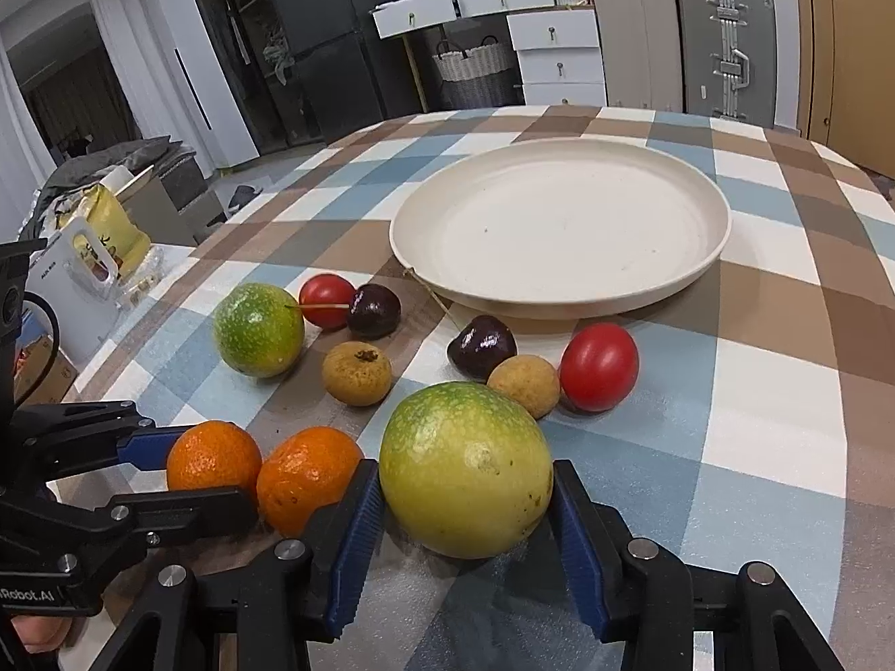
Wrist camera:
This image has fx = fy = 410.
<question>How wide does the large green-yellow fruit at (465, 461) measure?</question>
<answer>~4.7 cm</answer>
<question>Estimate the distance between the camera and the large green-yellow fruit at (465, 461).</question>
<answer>~10.3 cm</answer>
